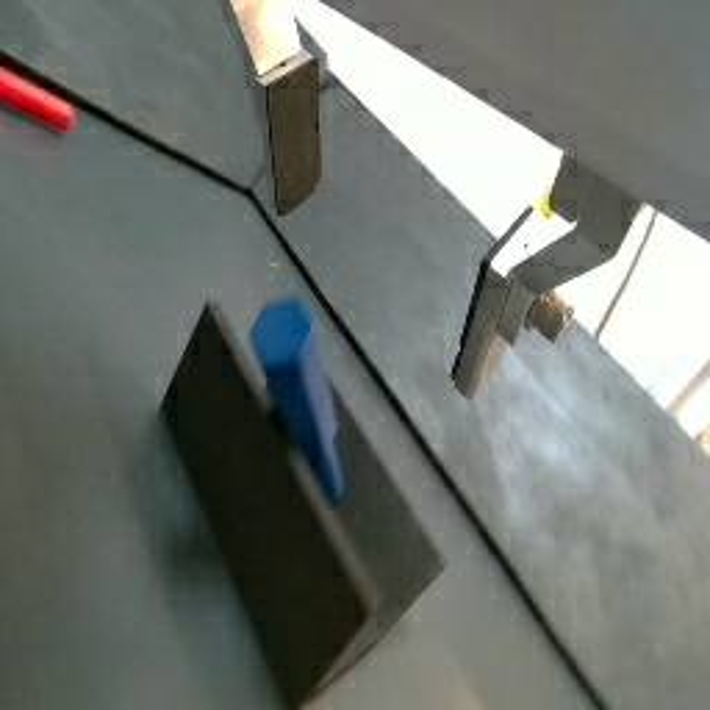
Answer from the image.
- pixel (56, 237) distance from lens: 237 mm
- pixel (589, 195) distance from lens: 86 mm
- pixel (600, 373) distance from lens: 408 mm
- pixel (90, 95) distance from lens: 366 mm
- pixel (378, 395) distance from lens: 396 mm
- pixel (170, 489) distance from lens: 181 mm
